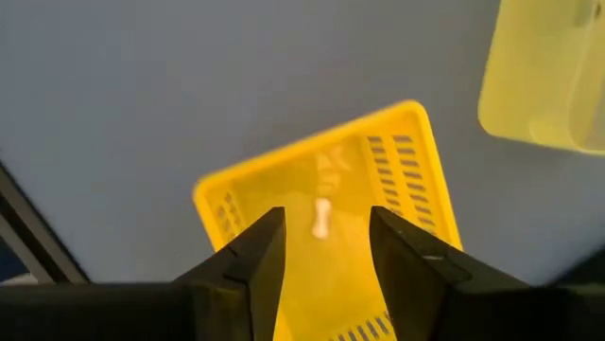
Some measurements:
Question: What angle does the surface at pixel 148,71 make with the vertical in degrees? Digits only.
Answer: 90

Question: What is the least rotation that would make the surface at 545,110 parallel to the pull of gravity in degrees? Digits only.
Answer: 81

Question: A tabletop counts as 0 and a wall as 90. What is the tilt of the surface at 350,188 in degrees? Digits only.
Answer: 0

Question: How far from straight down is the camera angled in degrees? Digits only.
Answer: 15

